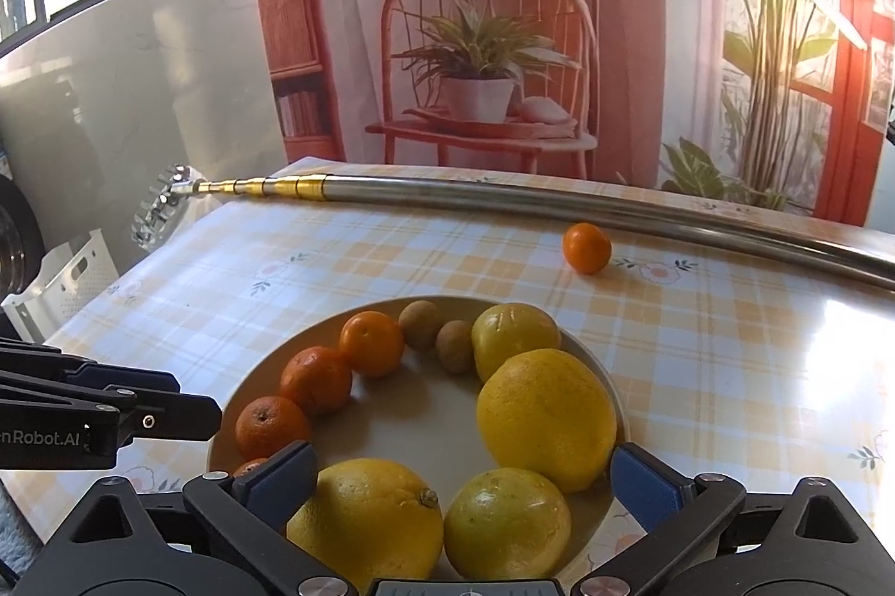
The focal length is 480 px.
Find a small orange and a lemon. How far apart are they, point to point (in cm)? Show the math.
Small orange: at (371, 341), depth ~ 25.0 cm
Lemon: at (510, 329), depth ~ 23.0 cm
Difference in the image plane ~ 7.1 cm
Depth difference = 25.0 - 23.0 = 2.0 cm
Total distance = sqrt(difference in the image plane**2 + depth difference**2) = sqrt(7.1**2 + 2.0**2) = 7.4 cm
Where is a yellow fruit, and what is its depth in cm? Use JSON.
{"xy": [371, 520], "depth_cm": 11.9}
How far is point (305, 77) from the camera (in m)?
0.891
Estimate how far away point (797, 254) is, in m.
0.331
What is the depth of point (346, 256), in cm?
39.9
